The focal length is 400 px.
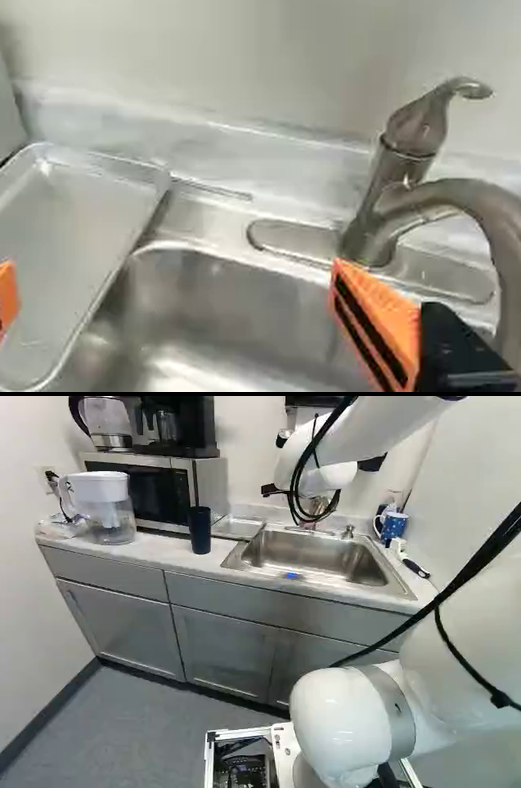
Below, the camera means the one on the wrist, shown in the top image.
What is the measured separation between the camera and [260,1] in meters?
0.41

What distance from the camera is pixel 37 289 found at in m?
0.38

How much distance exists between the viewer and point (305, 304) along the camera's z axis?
457 mm

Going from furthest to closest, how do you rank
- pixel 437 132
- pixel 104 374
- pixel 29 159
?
pixel 29 159, pixel 104 374, pixel 437 132

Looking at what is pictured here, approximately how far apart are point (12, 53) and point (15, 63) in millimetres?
15

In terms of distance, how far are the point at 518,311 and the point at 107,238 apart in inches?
14.43

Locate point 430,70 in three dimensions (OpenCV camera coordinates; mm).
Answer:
(168, -129, 444)

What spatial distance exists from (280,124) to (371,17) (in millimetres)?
150

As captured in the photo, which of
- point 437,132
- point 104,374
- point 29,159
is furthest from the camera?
point 29,159

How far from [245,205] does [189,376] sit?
236mm

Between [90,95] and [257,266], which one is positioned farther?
[90,95]

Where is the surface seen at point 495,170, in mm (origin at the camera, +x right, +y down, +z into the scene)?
(244, -28, 486)

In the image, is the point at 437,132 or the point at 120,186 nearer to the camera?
the point at 437,132

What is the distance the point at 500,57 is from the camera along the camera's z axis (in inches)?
16.80

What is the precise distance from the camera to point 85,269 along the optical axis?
402 mm

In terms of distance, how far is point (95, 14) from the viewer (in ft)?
1.44

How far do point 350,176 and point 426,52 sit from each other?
15.2cm

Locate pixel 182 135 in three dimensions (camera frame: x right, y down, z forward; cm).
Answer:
(-10.3, -7.9, 50.7)

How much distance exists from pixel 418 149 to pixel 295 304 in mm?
207

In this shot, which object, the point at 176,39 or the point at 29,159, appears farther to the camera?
the point at 29,159

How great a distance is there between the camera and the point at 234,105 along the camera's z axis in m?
0.50

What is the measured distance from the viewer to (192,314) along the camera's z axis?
19.53 inches

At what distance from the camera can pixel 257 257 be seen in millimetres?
453
